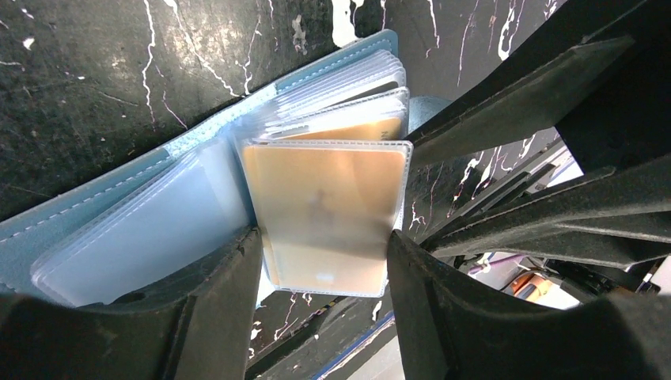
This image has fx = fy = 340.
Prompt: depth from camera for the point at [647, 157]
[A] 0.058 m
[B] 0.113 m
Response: [B] 0.113 m

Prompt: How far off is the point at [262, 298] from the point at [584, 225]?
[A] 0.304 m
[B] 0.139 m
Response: [B] 0.139 m

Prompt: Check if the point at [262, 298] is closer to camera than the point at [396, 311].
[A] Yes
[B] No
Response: [B] No

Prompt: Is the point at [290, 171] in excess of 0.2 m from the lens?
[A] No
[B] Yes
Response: [A] No

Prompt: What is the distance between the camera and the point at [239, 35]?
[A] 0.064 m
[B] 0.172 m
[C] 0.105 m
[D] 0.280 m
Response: [C] 0.105 m

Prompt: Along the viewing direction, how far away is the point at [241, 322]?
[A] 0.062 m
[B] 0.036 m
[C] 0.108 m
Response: [C] 0.108 m

